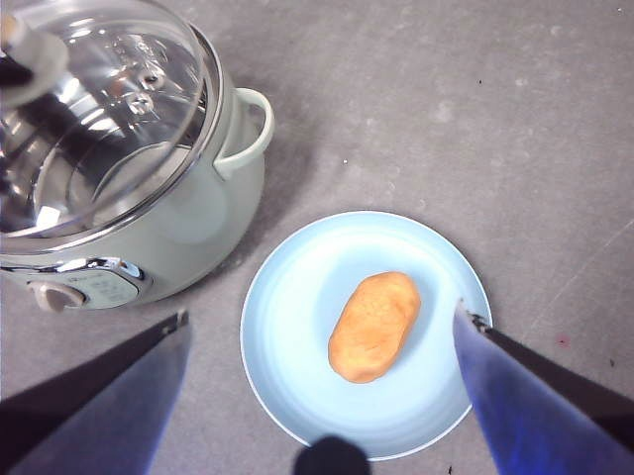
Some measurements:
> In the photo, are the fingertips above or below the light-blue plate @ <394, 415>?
above
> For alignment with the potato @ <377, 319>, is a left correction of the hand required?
no
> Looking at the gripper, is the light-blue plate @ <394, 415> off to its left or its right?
right
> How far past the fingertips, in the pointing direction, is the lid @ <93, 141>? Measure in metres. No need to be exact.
0.33 metres
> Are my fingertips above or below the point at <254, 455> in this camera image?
above
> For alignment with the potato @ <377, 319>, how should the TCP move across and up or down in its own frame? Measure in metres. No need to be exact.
right: 0.04 metres and down: 0.10 metres
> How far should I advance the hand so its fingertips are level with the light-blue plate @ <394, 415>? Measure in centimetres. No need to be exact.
15 centimetres
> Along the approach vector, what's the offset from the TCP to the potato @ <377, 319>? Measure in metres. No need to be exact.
0.16 metres
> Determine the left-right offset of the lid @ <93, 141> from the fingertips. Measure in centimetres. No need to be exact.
left: 23 centimetres
